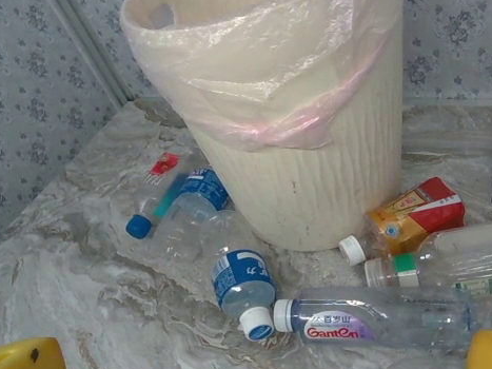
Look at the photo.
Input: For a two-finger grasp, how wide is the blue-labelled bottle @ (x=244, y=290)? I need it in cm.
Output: 6.1 cm.
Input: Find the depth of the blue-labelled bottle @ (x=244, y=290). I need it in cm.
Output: 42.1 cm.
